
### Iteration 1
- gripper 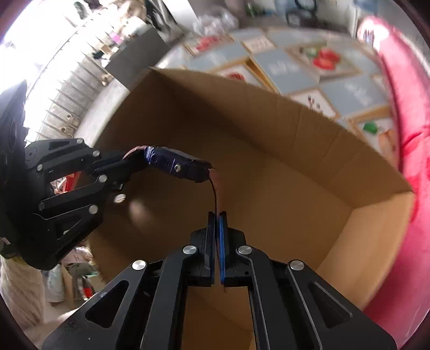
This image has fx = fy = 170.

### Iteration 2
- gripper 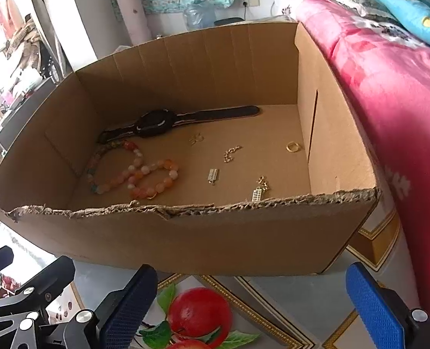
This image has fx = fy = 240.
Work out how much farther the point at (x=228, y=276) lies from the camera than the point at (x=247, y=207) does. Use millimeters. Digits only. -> 85
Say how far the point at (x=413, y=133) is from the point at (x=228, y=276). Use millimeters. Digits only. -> 264
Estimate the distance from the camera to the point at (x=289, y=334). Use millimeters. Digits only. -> 129
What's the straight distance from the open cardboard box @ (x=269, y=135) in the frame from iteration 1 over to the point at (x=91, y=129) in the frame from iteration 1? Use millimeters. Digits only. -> 1841
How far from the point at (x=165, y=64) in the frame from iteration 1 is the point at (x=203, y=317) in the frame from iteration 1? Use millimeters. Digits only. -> 481
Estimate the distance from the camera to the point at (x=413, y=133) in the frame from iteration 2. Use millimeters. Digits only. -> 203
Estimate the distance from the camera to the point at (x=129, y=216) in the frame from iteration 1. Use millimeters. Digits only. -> 218
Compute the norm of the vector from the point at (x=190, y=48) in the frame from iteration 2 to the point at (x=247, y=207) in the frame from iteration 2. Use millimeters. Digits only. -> 263
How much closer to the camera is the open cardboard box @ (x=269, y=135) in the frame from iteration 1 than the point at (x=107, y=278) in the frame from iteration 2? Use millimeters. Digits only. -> 38
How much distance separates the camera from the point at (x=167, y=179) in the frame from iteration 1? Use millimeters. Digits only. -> 217
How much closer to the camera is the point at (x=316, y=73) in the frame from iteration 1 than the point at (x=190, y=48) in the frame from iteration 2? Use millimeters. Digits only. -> 78
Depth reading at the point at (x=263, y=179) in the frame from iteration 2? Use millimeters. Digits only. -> 249
